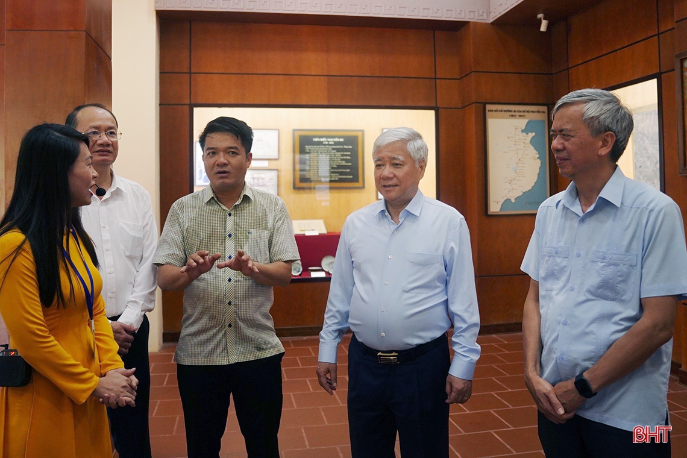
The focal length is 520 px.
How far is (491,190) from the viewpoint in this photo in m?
6.27

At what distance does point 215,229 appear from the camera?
7.54 feet

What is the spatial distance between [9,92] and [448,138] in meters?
4.81

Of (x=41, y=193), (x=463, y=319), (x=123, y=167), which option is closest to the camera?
(x=41, y=193)

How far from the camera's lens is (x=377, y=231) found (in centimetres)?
226

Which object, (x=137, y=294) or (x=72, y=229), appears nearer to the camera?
(x=72, y=229)

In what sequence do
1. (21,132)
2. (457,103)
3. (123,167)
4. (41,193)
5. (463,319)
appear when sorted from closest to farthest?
(41,193)
(463,319)
(21,132)
(123,167)
(457,103)

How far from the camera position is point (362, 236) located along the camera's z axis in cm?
229

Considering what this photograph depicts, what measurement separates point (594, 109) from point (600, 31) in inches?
181

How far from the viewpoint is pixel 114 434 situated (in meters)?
2.52

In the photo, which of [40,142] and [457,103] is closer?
[40,142]

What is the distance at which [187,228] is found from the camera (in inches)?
90.0

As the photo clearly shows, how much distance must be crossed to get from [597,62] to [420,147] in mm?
4446

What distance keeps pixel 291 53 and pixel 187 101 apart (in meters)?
1.34

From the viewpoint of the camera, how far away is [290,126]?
20.6 feet

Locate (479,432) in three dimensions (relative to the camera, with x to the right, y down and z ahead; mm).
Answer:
(913, 1360, 3488)

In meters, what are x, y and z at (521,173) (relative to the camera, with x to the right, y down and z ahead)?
(2.17, -0.67, 6.35)

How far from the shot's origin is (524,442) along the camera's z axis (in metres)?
3.32

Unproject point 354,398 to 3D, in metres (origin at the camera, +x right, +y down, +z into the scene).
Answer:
(0.05, 0.70, 2.17)

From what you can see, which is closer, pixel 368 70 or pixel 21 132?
pixel 21 132

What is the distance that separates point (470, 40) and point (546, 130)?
145 centimetres

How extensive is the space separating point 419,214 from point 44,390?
1500mm

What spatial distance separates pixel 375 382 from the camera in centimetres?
211
